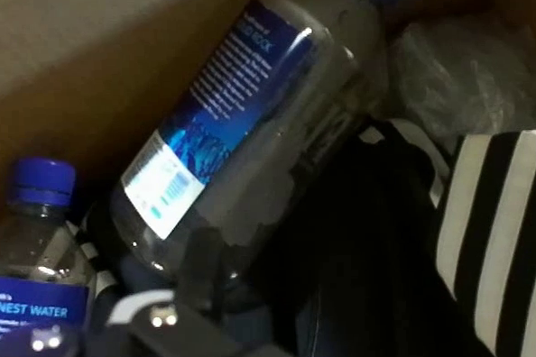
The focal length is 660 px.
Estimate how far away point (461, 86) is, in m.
0.33
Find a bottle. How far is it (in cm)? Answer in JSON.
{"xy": [281, 96], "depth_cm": 27.0}
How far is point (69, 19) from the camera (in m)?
0.26
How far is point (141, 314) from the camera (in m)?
0.12
